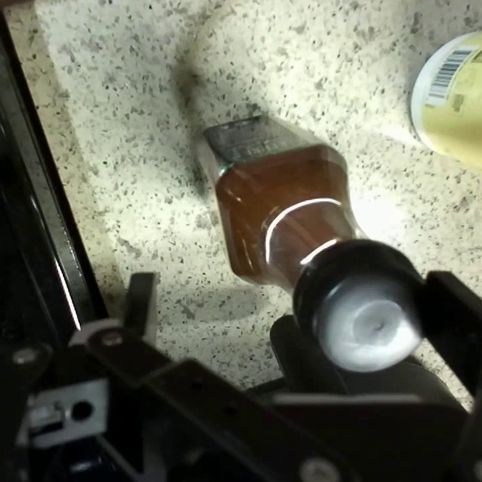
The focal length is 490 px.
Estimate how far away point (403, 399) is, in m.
0.099
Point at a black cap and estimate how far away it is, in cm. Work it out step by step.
Pixel: (359, 285)
Edge pixels: (318, 255), (410, 353)
Size in the image = √((410 − 318)² + (353 − 255)²) = 134 px
True size ≈ 4.4 cm
Depth = focal length × true size / size in the image = 490 × 4.4 / 134 = 16.1 cm
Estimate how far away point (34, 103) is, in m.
0.316
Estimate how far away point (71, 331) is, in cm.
31.6
